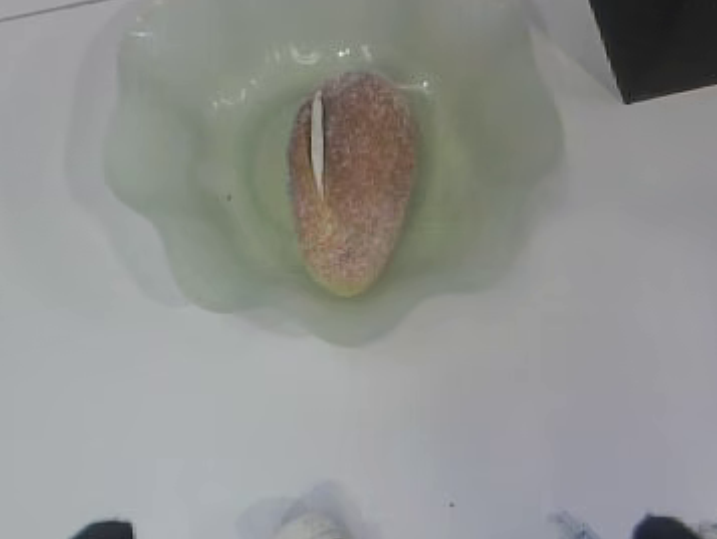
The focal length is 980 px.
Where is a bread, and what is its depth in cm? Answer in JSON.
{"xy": [350, 196], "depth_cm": 45.6}
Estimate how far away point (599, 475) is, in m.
0.48
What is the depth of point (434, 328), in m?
0.50
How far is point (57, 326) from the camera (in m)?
0.50
